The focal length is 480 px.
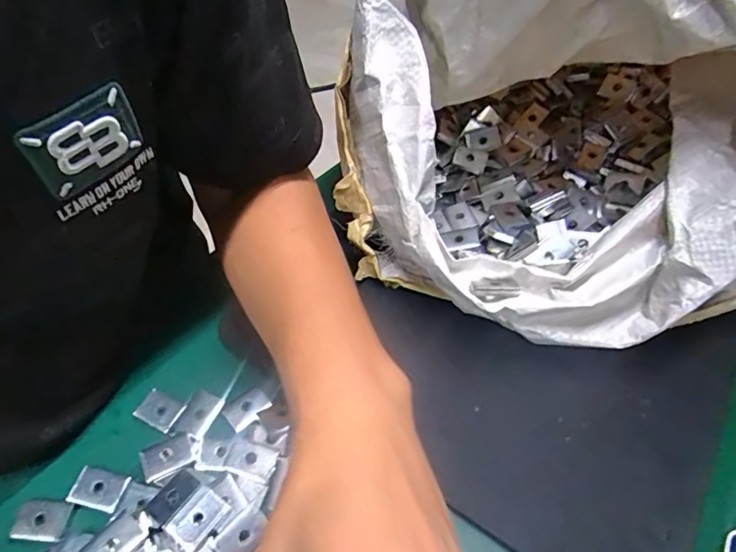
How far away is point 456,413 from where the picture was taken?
0.295m

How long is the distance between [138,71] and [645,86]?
0.433m

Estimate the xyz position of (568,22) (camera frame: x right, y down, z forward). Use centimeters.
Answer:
(13.0, -16.5, 32.6)

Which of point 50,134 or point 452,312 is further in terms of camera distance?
point 452,312

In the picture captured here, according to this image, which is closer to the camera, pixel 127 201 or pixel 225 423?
pixel 127 201

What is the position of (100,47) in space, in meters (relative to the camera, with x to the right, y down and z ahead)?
(-0.101, -0.086, 0.179)

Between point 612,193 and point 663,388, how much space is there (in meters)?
0.154

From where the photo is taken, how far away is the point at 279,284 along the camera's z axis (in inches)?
10.38

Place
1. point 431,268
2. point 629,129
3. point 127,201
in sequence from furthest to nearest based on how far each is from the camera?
point 629,129, point 431,268, point 127,201

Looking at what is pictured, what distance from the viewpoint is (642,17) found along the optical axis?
28.6 cm

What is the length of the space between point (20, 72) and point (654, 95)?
1.552ft

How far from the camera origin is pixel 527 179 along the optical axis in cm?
39.9

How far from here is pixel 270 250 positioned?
27.3 centimetres

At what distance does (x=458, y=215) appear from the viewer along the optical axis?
0.393 meters

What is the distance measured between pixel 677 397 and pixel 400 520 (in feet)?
0.750

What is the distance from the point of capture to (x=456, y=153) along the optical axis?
413 mm

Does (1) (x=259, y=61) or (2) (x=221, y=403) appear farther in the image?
(2) (x=221, y=403)

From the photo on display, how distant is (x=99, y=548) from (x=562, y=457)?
251 millimetres

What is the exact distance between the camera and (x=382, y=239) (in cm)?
36.5

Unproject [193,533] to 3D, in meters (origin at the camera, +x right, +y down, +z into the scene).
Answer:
(-0.089, 0.131, 0.235)

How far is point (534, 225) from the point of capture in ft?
1.179

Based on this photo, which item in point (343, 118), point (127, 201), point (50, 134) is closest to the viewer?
point (50, 134)

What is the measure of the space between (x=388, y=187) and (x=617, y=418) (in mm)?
201
